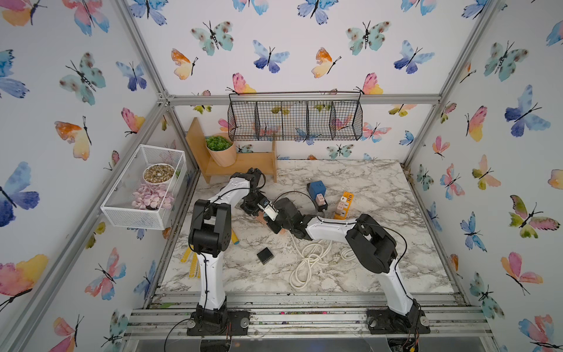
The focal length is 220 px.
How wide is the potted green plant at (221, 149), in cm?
13.8
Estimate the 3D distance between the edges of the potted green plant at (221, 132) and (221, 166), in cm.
16.6
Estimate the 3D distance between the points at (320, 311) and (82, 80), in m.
1.02
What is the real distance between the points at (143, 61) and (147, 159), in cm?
36.4
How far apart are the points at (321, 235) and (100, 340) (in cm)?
73.1
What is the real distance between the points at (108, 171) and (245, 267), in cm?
56.7
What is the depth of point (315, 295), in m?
0.83
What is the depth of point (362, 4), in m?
0.73
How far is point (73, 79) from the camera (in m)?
0.59
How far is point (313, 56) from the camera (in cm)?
85.2
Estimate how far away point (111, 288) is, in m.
0.70
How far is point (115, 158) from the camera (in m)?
0.72
